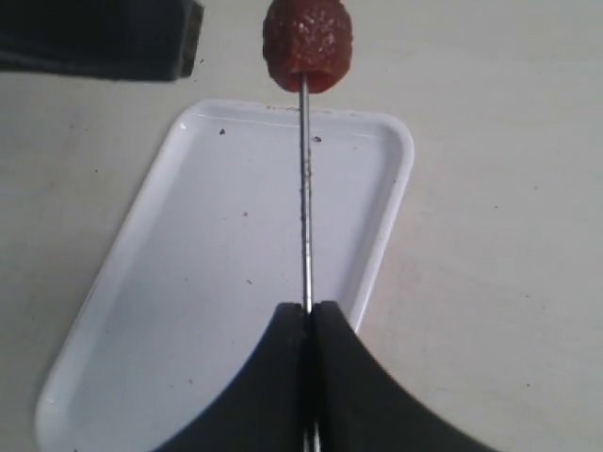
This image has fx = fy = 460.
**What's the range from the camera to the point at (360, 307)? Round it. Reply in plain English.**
The point at (360, 307) sits about 24 cm away.

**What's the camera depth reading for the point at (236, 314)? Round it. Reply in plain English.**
It's about 28 cm away.

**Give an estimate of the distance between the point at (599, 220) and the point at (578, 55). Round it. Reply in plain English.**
10 cm or so.

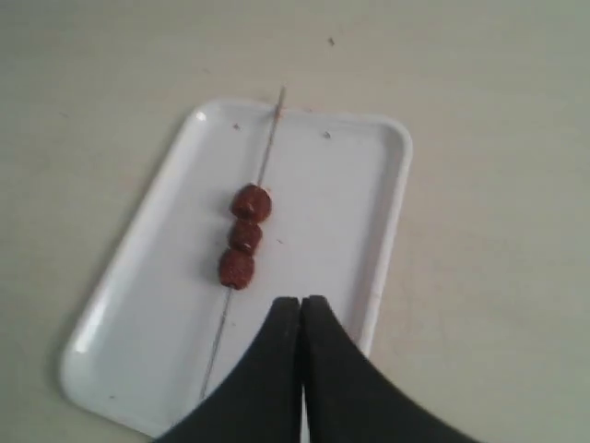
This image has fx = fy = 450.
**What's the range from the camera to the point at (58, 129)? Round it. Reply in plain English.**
The point at (58, 129) sits about 44 cm away.

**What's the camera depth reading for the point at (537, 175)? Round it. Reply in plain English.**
It's about 32 cm away.

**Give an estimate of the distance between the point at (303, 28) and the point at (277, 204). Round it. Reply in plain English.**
21 cm or so.

